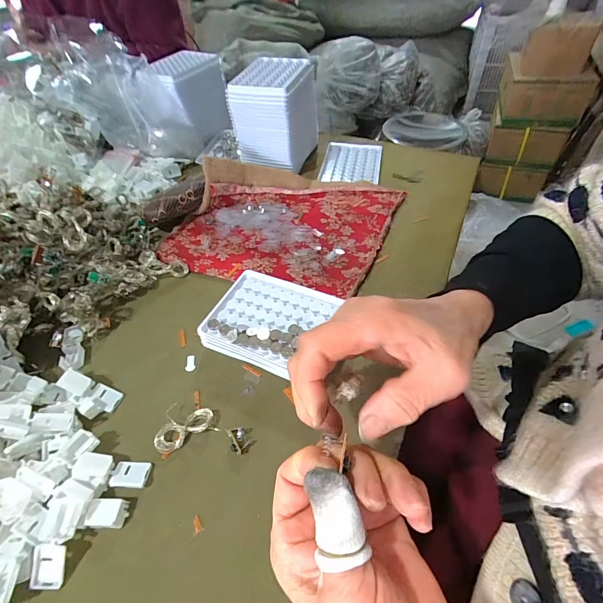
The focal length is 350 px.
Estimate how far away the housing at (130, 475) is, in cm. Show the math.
Opposite edges: (112, 473), (149, 475)
Real size ≈ 3.0 cm
Apparent size = √((149 − 112)² + (475 − 473)²) = 37 px
Depth = focal length × real size / apparent size = 350 × 3.0 / 37 = 28.4 cm
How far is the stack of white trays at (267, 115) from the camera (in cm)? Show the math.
Opposite edges: (272, 57), (272, 167)
Real size ≈ 17.4 cm
Apparent size = 167 − 57 = 110 px
Depth = focal length × real size / apparent size = 350 × 17.4 / 110 = 55.4 cm
